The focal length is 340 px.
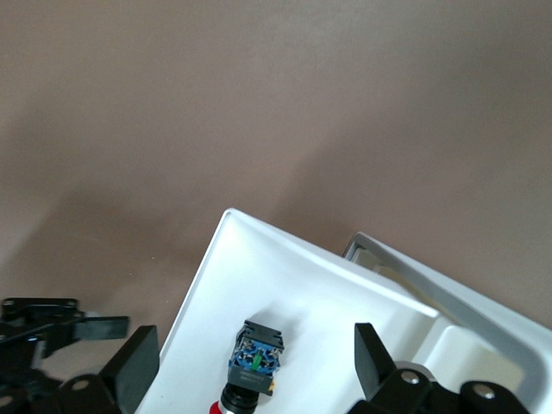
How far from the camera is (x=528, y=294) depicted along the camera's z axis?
0.446 meters

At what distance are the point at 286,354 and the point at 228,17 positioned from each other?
1.164 ft

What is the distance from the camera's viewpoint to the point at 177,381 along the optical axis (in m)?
0.273

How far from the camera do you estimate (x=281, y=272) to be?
26.4 centimetres

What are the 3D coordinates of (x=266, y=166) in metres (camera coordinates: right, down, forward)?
(-0.013, -0.050, 0.399)

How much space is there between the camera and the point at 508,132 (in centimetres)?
41.1

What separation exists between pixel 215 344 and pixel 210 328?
1.5 centimetres

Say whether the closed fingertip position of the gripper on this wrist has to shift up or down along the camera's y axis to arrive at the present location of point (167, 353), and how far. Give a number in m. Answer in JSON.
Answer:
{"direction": "down", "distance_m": 0.057}

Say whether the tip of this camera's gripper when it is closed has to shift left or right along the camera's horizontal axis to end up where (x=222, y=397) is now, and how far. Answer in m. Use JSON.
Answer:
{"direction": "left", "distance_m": 0.031}

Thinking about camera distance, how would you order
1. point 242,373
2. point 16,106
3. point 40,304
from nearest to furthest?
1. point 242,373
2. point 40,304
3. point 16,106

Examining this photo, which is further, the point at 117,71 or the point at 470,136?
the point at 470,136

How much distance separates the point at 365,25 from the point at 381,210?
21.8cm

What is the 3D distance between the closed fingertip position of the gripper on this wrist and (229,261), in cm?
10.0

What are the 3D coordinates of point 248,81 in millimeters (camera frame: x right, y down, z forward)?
(-34, -146, 383)

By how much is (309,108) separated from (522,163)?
0.920 feet

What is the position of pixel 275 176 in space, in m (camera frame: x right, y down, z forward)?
(-0.003, -0.038, 0.402)

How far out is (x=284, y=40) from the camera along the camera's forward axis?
14.93 inches

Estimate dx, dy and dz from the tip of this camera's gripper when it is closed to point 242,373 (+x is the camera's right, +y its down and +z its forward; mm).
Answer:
(-14, 59, 74)

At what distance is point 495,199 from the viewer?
42.3 centimetres

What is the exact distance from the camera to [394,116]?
399 millimetres

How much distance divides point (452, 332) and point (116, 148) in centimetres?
37.9

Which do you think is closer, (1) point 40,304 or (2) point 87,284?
(1) point 40,304

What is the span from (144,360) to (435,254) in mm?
391

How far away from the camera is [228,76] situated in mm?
381

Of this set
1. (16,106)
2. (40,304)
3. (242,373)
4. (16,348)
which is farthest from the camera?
(16,106)

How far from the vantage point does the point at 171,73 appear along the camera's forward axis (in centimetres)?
37.7

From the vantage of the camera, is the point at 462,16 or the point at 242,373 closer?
the point at 242,373
